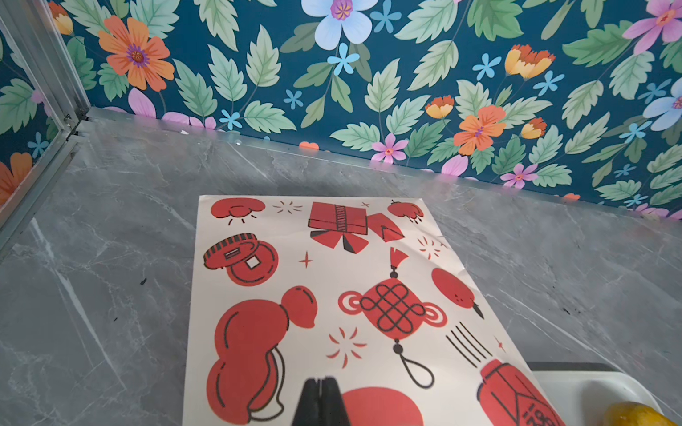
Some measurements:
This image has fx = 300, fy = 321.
1. Where along the depth axis is the spot at pixel x=532, y=258, counting from the camera?
[1] 45.4 centimeters
[2] 22.8 centimeters
[3] 179.5 centimeters
[4] 90.2 centimeters
[1]
2. I'm trying to tell which is farther from the camera, the spot at pixel x=642, y=130 or the spot at pixel x=0, y=106.
[1] the spot at pixel x=0, y=106
[2] the spot at pixel x=642, y=130
[2]
3. Please determine how far apart the spot at pixel x=532, y=258 and the spot at pixel x=124, y=349 are.
[1] 52.0 centimeters
[2] 82.7 centimeters
[3] 131.4 centimeters
[1]
